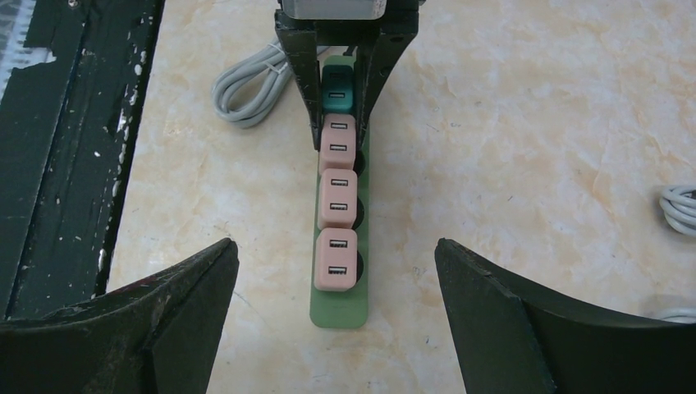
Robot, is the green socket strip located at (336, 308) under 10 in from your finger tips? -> yes
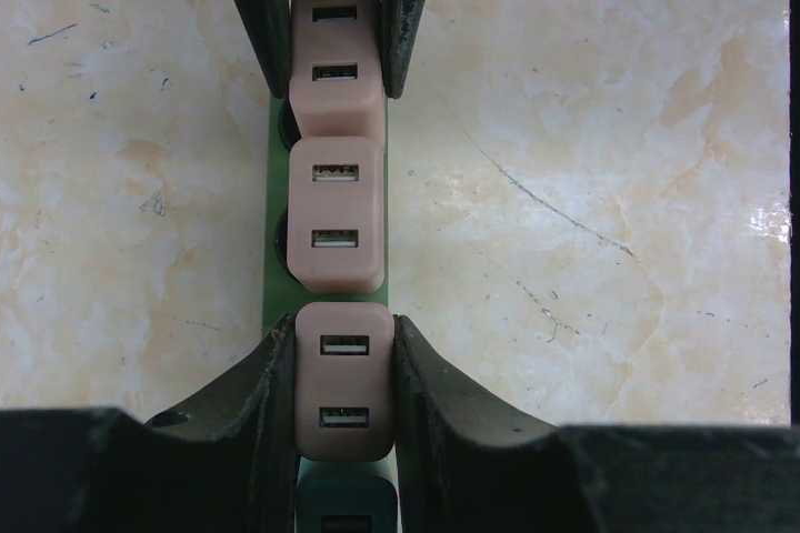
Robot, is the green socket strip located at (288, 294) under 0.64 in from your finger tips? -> no
